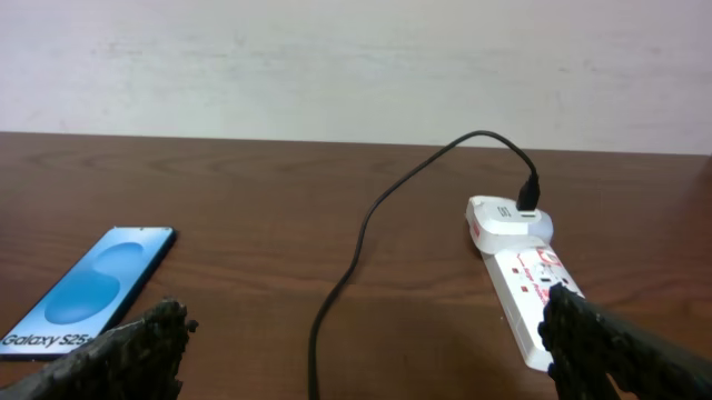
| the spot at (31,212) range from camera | 0.424m |
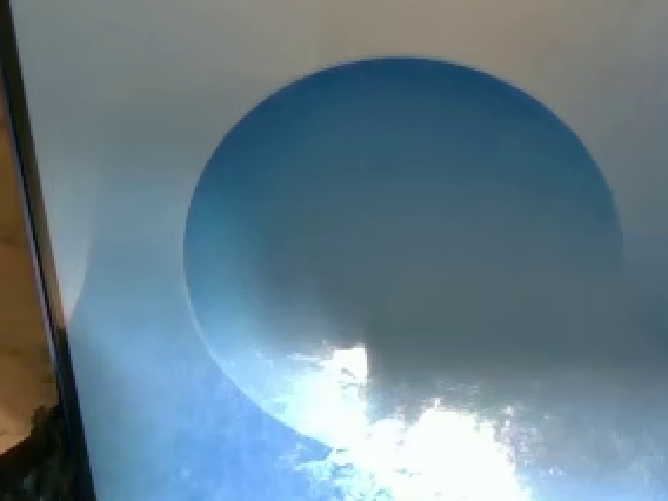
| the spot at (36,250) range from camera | 0.080m |
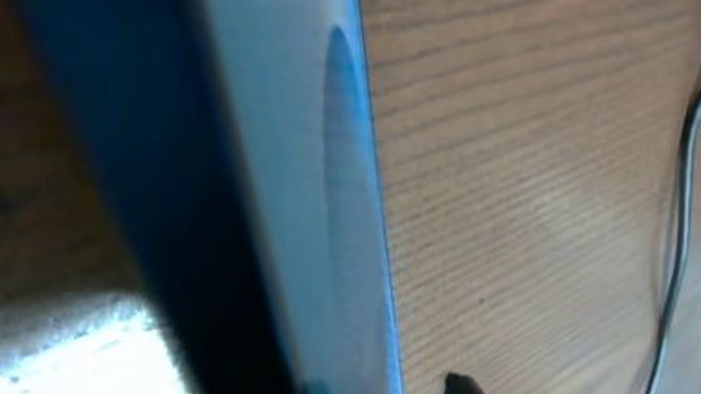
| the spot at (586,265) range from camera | 0.182m |
